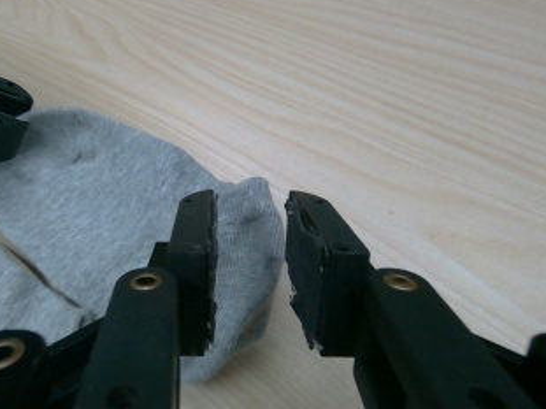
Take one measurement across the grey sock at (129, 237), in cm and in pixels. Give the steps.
Physical span: about 7.9 cm
Edge pixels: (81, 304), (189, 155)
Apparent span = sqrt((189 - 81)^2 + (304 - 155)^2) = 184 px
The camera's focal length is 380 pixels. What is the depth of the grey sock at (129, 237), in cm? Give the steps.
Distance from the camera = focal length * physical span / apparent span = 380 * 7.9 / 184 = 16.3 cm
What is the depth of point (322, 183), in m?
0.171
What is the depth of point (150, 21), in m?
0.252
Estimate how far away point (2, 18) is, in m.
0.273
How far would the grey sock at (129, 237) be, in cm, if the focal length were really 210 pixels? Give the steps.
Distance from the camera = focal length * physical span / apparent span = 210 * 7.9 / 184 = 9.0 cm
